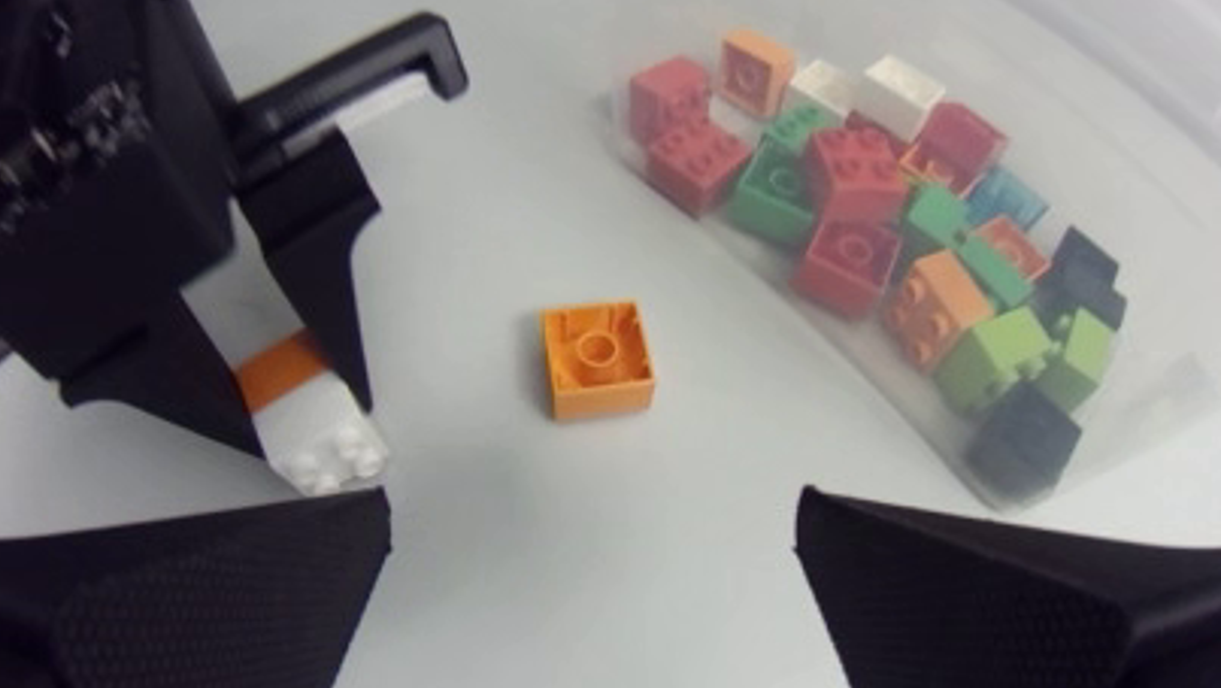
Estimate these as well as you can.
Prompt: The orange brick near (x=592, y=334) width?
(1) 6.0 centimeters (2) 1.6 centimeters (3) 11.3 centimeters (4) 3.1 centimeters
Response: 4

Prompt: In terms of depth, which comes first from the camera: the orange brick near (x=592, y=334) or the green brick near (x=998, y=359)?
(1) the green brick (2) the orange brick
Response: 1

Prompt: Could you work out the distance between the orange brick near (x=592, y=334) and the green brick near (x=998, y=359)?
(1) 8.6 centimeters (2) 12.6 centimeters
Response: 2

